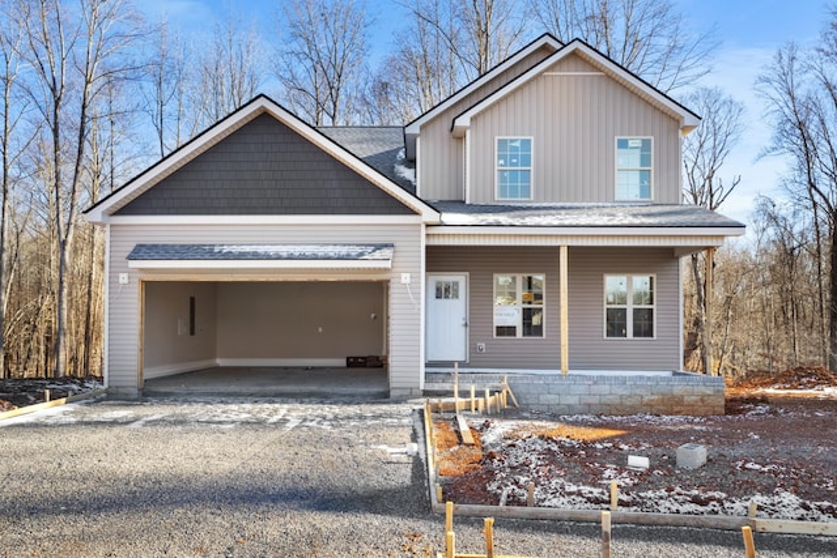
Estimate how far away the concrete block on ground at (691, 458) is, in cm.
738.7
